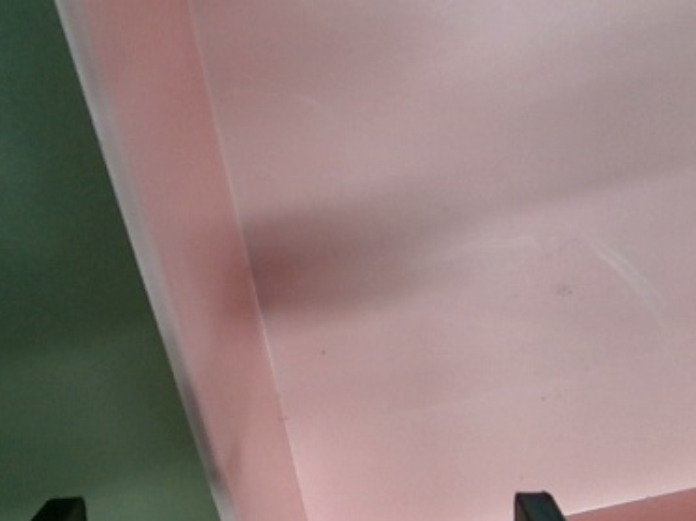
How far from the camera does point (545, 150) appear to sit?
242 mm

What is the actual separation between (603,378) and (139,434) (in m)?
0.19

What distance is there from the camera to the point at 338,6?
0.21 metres

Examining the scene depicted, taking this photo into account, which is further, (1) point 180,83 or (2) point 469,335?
(2) point 469,335

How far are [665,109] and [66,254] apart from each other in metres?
0.21

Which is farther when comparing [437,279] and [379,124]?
[437,279]

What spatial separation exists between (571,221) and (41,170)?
17.9 centimetres

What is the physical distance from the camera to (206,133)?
0.21 meters

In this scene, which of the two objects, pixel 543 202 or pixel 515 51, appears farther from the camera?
pixel 543 202

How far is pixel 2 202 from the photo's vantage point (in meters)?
0.23

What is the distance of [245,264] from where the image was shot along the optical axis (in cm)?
24.8

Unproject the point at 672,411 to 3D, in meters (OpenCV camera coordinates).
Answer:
(0.140, 0.065, 0.311)

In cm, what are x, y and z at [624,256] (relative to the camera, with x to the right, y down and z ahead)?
(10.3, -0.1, 26.7)

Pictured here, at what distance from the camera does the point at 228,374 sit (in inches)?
7.52

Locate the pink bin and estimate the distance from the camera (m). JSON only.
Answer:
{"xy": [159, 258], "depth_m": 0.137}

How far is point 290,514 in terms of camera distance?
0.27 meters

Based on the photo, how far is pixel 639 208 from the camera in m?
0.26

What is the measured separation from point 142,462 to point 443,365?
124 mm
